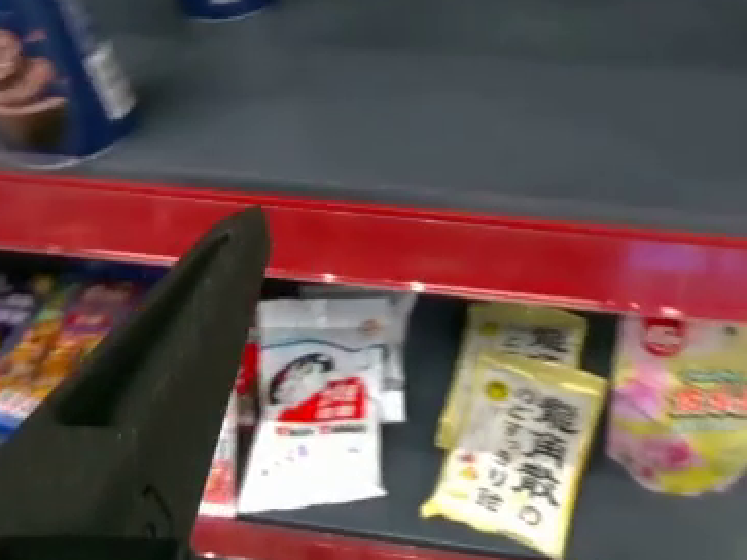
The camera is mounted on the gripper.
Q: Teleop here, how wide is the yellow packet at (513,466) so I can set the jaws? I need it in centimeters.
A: 12.4
